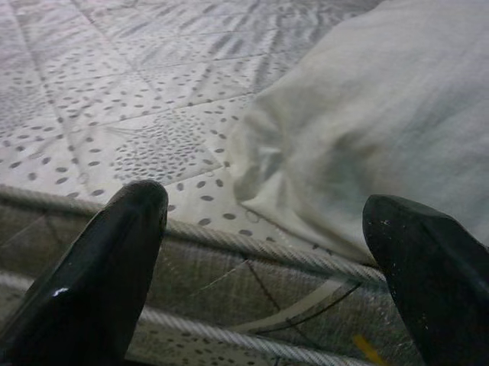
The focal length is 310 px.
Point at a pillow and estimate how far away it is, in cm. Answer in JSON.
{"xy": [380, 112], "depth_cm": 15.9}
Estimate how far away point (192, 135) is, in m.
0.282
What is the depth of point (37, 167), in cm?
23.5
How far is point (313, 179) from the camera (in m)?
0.191
